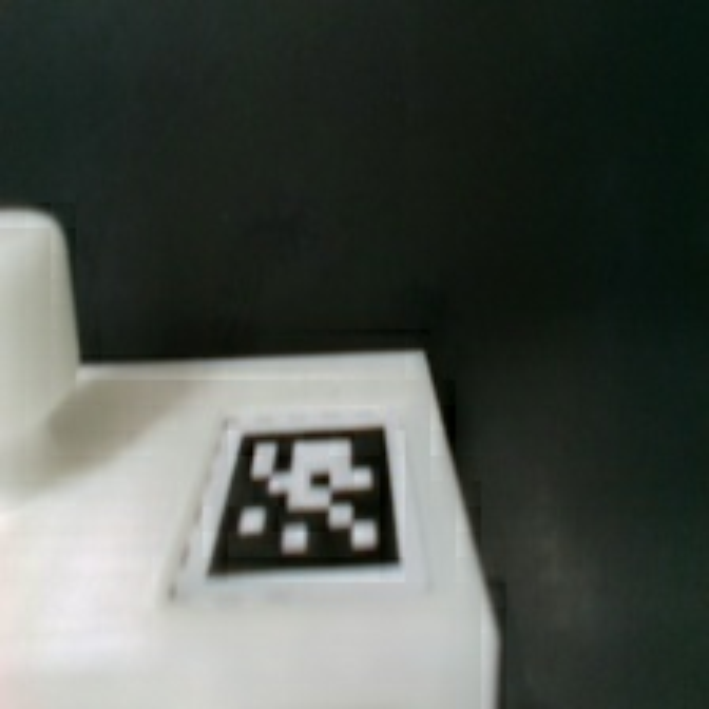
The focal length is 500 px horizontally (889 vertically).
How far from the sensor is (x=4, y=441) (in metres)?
0.07

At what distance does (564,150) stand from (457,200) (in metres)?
0.02

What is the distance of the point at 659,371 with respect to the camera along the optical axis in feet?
0.30

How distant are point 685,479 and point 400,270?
6.0 centimetres

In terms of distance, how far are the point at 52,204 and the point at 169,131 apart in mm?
22

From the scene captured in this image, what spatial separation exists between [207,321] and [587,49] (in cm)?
7.0

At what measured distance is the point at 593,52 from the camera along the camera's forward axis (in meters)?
0.08

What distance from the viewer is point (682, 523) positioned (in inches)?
3.88

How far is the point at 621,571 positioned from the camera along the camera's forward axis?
100 mm

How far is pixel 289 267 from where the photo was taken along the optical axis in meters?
0.09

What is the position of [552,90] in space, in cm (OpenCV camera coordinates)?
(3.2, -2.4, 8.4)

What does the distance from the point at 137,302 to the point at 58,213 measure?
0.051 ft

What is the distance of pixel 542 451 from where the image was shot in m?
0.10

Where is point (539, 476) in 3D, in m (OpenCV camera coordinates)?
(0.035, 0.014, 0.097)

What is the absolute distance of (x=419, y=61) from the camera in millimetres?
83

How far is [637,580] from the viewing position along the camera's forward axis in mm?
101

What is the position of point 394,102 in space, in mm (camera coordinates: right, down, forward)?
(6, -23, 85)
